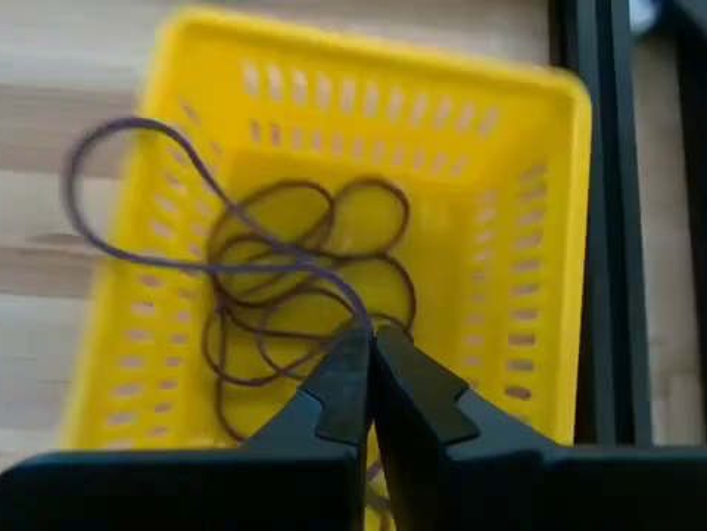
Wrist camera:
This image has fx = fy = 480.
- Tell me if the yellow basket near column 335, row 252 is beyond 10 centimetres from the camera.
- yes
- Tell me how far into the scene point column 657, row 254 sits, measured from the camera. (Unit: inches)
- Estimated at 7.4 inches.
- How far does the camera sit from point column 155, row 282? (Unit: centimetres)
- Close to 12.8 centimetres.
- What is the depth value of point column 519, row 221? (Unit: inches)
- That's 5.8 inches.
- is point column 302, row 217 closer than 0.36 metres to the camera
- yes
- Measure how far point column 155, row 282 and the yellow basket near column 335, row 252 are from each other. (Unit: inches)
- Somewhere around 2.5 inches.
